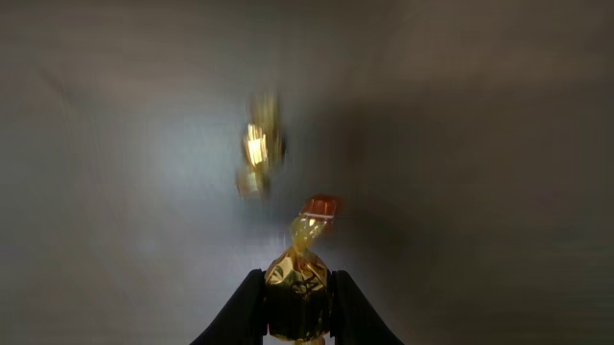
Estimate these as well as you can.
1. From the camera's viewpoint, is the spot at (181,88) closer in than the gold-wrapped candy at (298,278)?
no
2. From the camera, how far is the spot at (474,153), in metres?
0.185 meters
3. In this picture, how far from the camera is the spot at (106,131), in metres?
0.185 meters
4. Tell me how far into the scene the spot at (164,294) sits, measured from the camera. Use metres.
0.190 meters
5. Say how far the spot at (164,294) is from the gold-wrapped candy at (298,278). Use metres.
0.141 meters
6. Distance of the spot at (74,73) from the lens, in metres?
0.182 meters
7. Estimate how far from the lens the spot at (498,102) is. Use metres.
0.183 meters
